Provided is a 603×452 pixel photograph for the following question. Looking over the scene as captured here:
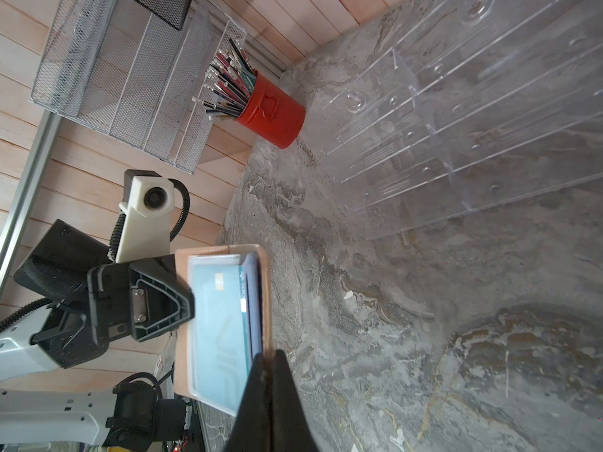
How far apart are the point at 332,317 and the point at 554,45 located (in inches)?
11.49

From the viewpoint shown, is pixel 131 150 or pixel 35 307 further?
pixel 131 150

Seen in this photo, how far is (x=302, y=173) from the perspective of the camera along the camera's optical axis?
453mm

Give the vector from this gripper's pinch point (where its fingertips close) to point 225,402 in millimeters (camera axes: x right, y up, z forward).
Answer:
(-34, -47, 51)

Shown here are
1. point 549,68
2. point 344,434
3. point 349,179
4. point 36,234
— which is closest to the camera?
point 549,68

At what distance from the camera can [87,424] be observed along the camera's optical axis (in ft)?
1.124

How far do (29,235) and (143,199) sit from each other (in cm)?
58.5

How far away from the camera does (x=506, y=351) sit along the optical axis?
18.8 centimetres

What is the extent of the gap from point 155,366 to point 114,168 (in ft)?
1.818

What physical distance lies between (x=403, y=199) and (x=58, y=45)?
1.966ft

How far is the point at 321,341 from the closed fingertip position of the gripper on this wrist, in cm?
22.4

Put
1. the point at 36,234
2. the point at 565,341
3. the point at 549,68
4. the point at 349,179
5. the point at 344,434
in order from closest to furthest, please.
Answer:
the point at 565,341 < the point at 549,68 < the point at 344,434 < the point at 349,179 < the point at 36,234

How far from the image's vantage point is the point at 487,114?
244mm

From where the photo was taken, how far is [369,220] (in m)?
0.306

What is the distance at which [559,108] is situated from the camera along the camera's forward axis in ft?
0.681

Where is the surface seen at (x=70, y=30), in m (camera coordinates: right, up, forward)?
(-0.411, 0.326, 0.395)

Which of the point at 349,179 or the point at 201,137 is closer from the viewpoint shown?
the point at 349,179

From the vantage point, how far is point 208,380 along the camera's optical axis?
0.511ft

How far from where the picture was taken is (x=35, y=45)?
0.443m

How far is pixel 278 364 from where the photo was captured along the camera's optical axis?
0.084 m

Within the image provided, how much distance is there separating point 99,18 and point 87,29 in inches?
1.37

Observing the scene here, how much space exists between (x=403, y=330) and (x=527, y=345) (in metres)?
0.080

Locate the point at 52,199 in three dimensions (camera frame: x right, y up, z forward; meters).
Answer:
(-0.576, 0.056, 0.514)

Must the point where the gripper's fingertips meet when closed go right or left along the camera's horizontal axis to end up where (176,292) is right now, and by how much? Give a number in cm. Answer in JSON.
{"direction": "left", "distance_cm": 7.7}

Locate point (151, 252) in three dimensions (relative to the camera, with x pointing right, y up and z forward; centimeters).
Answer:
(-13.6, -2.2, 21.3)

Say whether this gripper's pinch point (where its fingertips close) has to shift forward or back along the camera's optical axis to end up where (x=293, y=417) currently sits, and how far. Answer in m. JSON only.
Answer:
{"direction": "back", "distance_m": 0.030}

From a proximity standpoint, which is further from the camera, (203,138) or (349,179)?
(203,138)
